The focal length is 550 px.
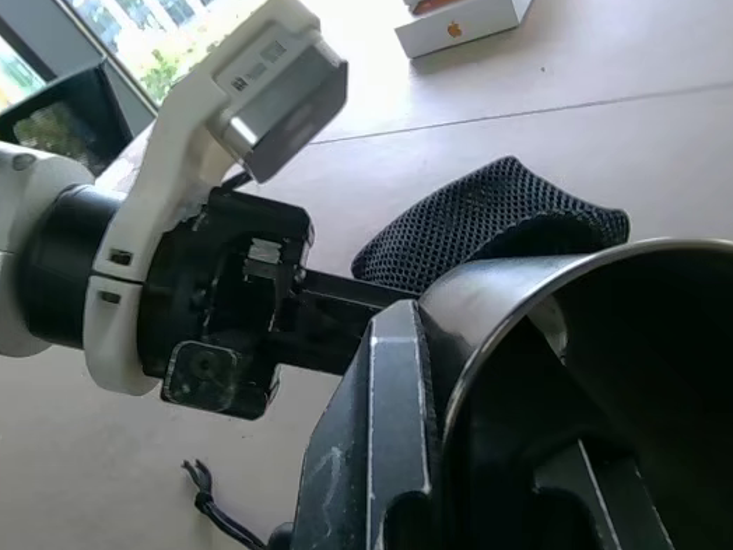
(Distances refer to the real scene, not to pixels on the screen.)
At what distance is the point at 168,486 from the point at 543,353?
235 mm

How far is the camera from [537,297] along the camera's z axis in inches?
2.48

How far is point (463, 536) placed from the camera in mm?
61

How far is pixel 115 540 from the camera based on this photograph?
247 millimetres

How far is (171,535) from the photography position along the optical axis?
0.233m

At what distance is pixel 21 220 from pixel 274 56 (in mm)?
77

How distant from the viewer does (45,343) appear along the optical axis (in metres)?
0.163

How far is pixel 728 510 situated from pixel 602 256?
54 millimetres

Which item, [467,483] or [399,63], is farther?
[399,63]

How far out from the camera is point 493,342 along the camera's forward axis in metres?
0.064

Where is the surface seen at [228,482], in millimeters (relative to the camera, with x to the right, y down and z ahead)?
(-59, 89, 237)

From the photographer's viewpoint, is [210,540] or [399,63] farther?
[399,63]

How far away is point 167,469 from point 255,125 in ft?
0.622

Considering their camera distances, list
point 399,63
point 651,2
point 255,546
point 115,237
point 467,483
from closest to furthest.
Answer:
point 467,483 < point 115,237 < point 255,546 < point 651,2 < point 399,63

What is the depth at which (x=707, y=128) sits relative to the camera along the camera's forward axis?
0.228m

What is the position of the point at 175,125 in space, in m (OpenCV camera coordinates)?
(-0.048, -0.038, 0.141)

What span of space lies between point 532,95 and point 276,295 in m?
0.236

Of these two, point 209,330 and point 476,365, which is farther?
point 209,330

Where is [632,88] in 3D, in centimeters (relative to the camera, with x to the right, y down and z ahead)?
(13.3, -9.3, 27.4)

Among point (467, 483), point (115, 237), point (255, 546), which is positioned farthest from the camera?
point (255, 546)

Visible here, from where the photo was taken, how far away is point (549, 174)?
0.263m

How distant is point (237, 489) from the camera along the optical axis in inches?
9.11

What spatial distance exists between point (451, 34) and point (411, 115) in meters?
0.088
